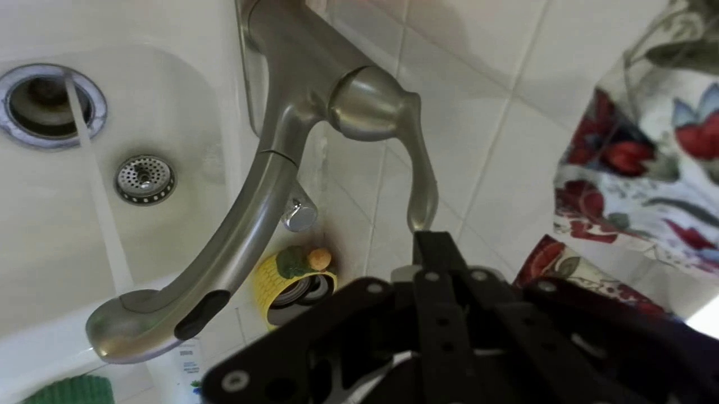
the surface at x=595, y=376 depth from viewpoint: 3.0in
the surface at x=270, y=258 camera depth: 22.5in
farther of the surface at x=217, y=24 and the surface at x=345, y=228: The surface at x=345, y=228
